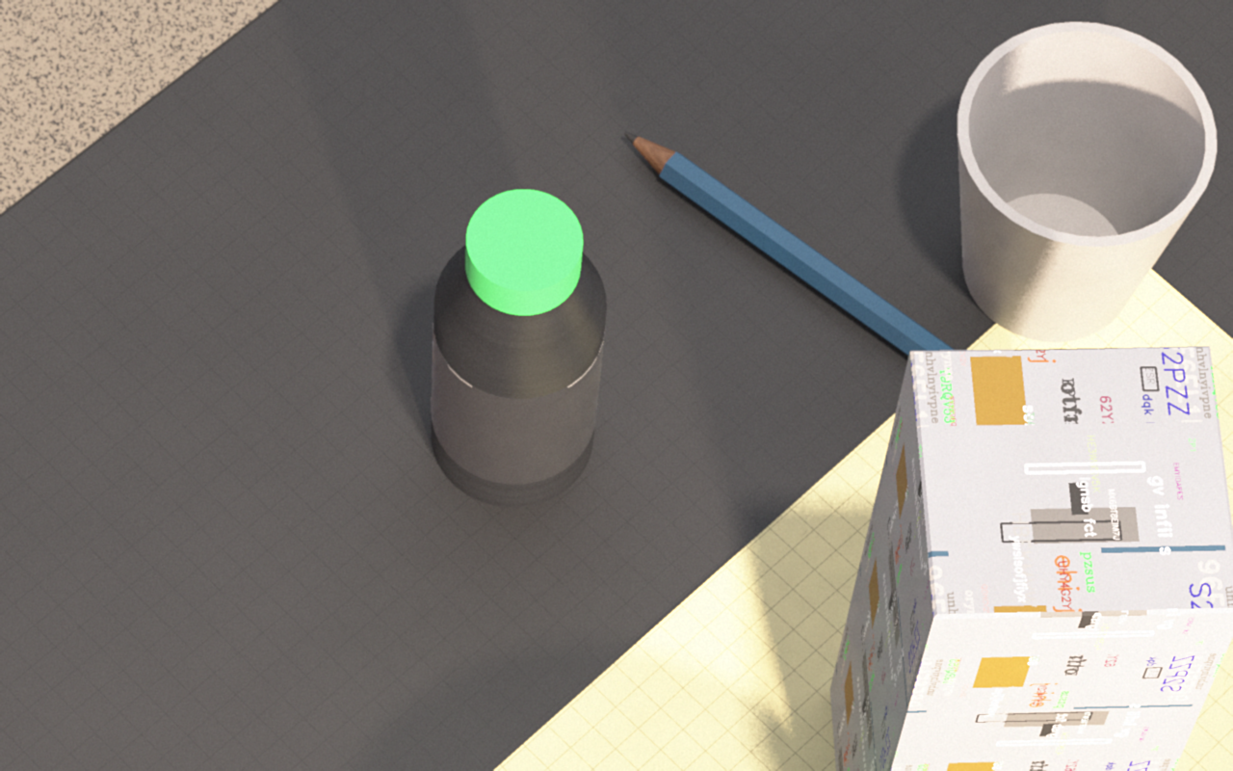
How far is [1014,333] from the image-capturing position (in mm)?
1225

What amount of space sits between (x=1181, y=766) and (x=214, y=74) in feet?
1.13

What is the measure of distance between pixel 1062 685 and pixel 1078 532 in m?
0.04

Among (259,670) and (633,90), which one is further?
(633,90)

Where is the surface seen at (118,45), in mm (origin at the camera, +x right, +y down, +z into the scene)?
(-240, -164, 2066)

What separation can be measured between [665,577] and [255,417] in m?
0.12

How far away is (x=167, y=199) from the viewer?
4.043 feet

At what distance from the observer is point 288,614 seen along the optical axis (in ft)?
3.85

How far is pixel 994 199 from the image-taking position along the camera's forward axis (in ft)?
3.80

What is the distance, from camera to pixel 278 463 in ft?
3.92

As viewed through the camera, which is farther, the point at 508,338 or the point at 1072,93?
the point at 1072,93

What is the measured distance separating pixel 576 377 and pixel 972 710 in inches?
6.86

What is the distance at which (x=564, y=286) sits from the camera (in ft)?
3.62

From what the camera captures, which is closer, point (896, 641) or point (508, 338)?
point (896, 641)

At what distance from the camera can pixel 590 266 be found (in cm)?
113.4

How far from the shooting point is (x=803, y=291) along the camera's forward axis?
1229 millimetres

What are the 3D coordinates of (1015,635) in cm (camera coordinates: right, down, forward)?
(9.1, 5.7, 97.4)

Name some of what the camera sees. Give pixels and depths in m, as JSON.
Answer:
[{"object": "pencil", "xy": [788, 249], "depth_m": 1.224}]
